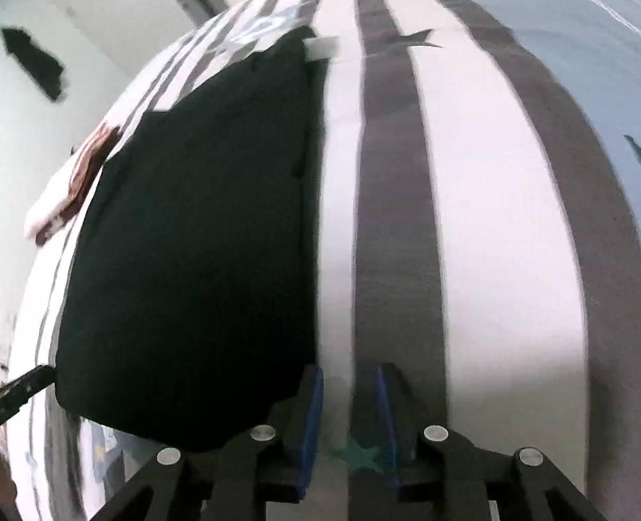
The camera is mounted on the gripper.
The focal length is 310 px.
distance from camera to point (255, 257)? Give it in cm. Estimated at 15.9 cm.
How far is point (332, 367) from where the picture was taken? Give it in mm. Maybe 124 mm.
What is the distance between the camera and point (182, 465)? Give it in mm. 64 mm from the camera.
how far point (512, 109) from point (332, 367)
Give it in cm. The distance is about 17.4 cm.
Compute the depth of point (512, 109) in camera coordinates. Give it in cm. Point (512, 109) sits about 14.4 cm away.
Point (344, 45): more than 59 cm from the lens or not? no
